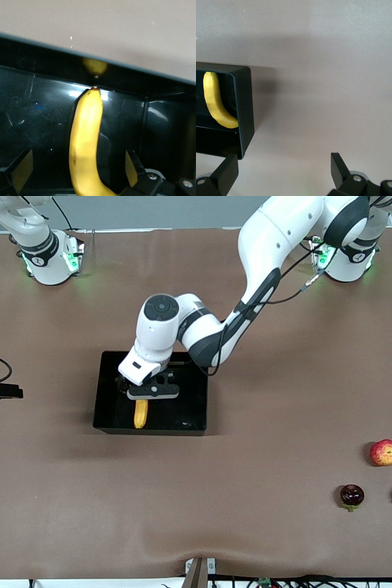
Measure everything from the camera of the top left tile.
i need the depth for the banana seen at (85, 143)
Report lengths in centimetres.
20.5 cm.
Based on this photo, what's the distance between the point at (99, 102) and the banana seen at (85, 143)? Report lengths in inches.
2.3 in.
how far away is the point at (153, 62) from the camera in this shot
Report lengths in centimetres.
29.1 cm.
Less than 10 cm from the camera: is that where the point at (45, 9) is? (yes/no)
No.
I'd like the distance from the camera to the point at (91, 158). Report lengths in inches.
8.2 in.
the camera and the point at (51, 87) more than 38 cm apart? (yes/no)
No.
